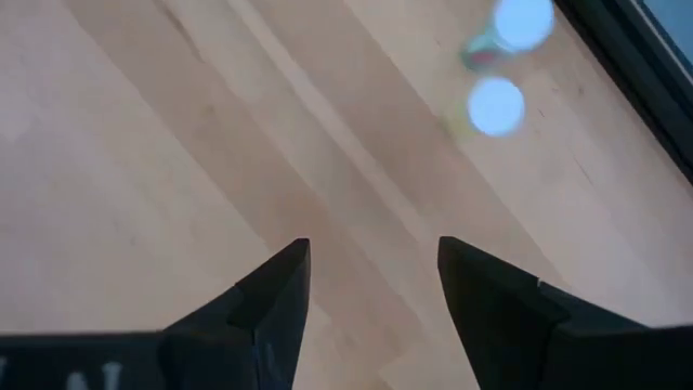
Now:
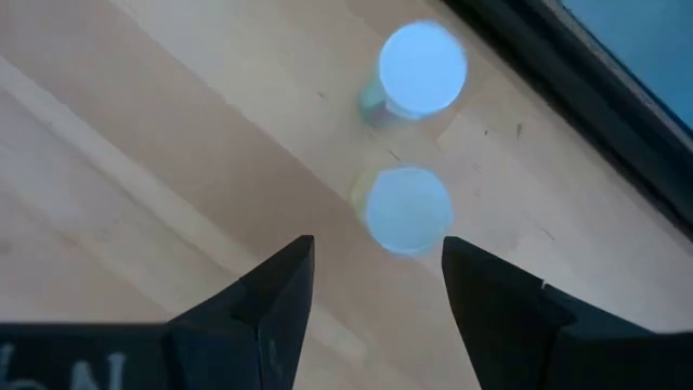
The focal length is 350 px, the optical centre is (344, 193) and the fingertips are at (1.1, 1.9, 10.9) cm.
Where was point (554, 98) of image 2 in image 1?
[612, 64]
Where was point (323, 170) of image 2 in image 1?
[427, 94]
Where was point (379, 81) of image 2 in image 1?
[492, 27]
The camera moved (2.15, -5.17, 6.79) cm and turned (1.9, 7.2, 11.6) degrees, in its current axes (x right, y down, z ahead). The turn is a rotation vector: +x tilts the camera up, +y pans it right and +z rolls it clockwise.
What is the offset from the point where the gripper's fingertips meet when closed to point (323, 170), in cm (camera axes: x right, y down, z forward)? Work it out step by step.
Same point in image 1: (427, 94)
Lens distortion: small
With the camera's turn undone = (427, 94) rotated by (-1.9, -7.2, -11.6) degrees = (362, 98)
Disparity in y = 98 − 170 = -72 px
Pixels from centre = 98 − 193 = -95 px
Depth = (focal length × move down − pixels from centre × move ahead) / disparity = (350 × (-5.17) − (-95) × 6.79) / (-72) = (-1809.5 − (-645.05)) / (-72) = -1164.45 / (-72) = 16.2 cm
Right of the camera = (x − centre x) × depth / focal length = (323 − 344) × 16.2 / 350 = -1.0 cm
Down from the camera = (y − centre y) × depth / focal length = (170 − 193) × 16.2 / 350 = -1.1 cm
Offset = (right, down, depth) − fingertips = (-1.0, -1.1, 16.2) − (1.1, 1.9, 10.9) = (-2.1, -3.0, 5.3) cm
If I closed now, would that point be between the fingertips? no
